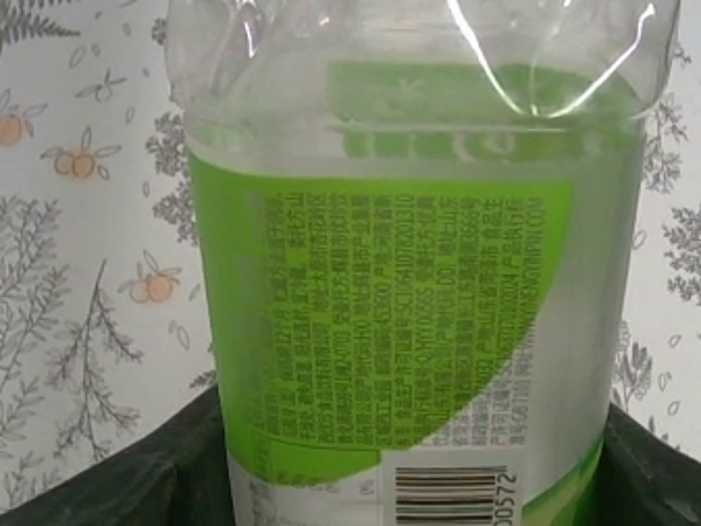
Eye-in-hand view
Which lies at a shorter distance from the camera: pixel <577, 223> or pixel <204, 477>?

Closer: pixel <577, 223>

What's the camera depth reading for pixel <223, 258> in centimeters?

The camera is 9.2 cm from pixel <223, 258>.

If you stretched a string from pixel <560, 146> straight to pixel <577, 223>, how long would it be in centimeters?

It comes to 0.9 cm.

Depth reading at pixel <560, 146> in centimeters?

The depth is 7.9 cm.

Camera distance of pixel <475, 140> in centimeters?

Estimated at 7.9 cm.

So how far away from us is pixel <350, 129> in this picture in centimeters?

Roughly 8.0 cm.

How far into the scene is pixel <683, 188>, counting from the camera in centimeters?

Pixel <683, 188> sits about 30.7 cm away.

